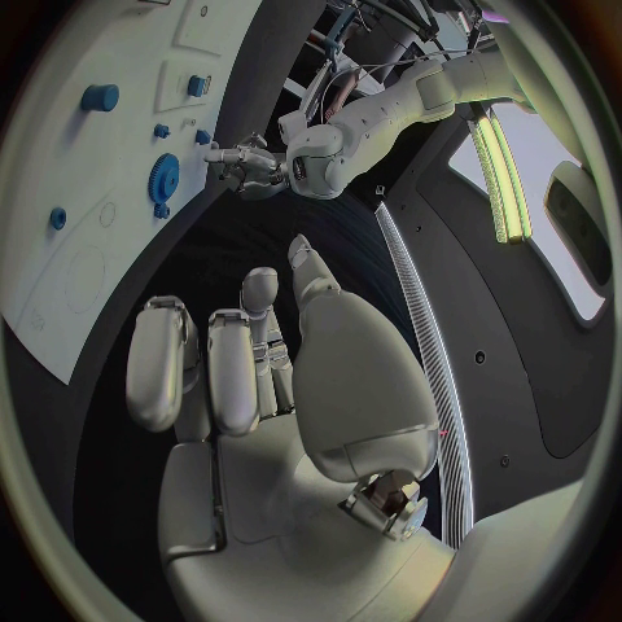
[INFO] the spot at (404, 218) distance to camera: 210cm
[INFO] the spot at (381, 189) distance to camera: 261cm
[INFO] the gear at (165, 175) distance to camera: 17cm
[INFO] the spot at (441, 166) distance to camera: 164cm
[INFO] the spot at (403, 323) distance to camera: 154cm
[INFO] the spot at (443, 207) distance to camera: 152cm
